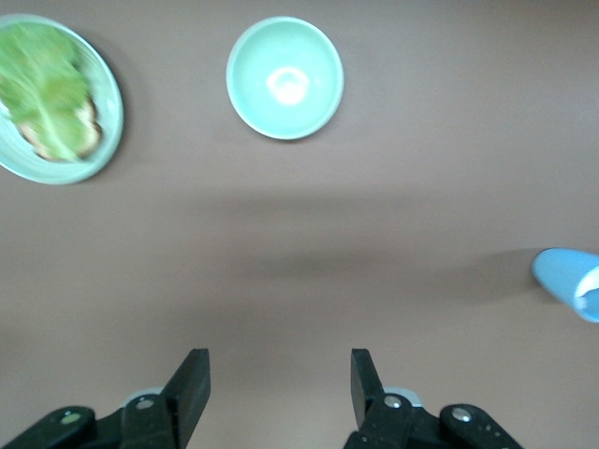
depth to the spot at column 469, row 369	57.7 centimeters
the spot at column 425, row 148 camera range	49.5 centimeters
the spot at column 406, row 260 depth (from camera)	53.3 centimeters
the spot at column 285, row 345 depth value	56.5 centimeters
